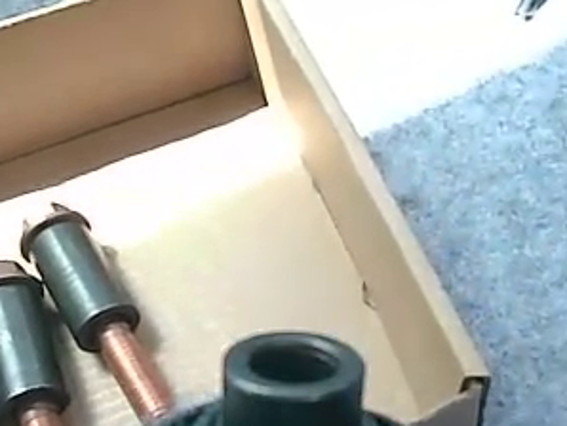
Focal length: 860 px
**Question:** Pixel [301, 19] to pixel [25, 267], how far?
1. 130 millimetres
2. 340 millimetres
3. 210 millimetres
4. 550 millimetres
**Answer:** 1.

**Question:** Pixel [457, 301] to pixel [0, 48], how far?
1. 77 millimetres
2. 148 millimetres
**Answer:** 2.

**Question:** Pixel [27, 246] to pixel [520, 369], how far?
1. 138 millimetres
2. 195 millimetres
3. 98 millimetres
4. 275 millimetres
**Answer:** 1.

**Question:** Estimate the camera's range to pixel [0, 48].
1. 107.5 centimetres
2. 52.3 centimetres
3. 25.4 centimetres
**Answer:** 3.

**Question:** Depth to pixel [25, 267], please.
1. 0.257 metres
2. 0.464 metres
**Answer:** 1.

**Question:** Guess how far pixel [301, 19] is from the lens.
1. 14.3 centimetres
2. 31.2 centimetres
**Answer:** 2.

